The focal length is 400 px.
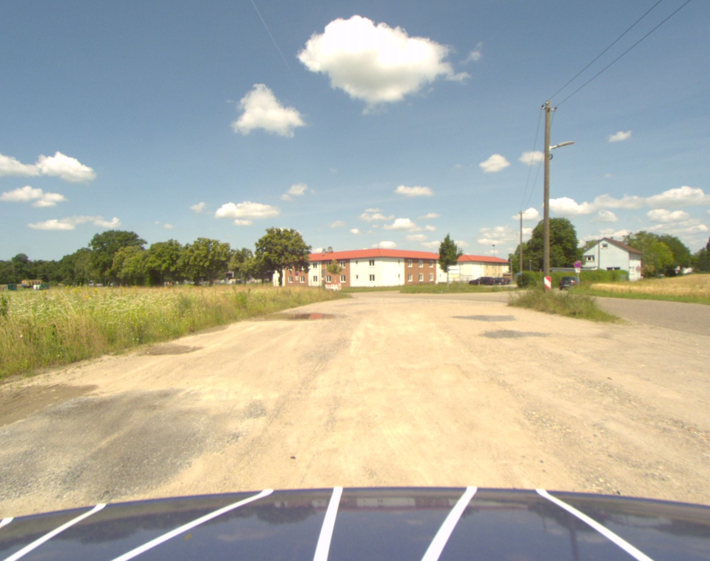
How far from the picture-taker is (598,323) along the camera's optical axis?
11.9 m

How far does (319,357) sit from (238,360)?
172 centimetres

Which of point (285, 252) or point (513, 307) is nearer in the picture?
point (513, 307)

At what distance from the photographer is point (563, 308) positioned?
46.6ft

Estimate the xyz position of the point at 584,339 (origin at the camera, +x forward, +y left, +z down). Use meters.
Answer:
(9.70, -5.46, 1.41)

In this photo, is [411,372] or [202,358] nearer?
[411,372]

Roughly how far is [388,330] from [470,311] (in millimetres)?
6215

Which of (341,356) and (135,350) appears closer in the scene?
(341,356)

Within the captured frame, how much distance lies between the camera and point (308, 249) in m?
61.4

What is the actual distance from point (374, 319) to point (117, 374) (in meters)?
9.83

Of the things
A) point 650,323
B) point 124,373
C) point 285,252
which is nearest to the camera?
point 124,373

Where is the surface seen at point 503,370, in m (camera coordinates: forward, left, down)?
(6.89, -2.54, 1.55)

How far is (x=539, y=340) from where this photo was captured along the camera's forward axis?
9.57 metres

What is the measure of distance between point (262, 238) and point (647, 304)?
4952cm

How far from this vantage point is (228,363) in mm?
7896

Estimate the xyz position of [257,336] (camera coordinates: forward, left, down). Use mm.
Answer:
(11593, 2943, 1671)

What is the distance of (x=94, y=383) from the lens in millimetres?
6517

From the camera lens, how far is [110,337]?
917 cm

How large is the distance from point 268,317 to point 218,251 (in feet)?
206

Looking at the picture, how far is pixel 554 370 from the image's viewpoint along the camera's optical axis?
22.2 ft

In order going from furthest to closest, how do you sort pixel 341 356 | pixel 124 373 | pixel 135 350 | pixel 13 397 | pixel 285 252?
1. pixel 285 252
2. pixel 135 350
3. pixel 341 356
4. pixel 124 373
5. pixel 13 397

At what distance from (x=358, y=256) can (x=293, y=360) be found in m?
67.6

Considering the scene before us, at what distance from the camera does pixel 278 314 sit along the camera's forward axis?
19537 mm
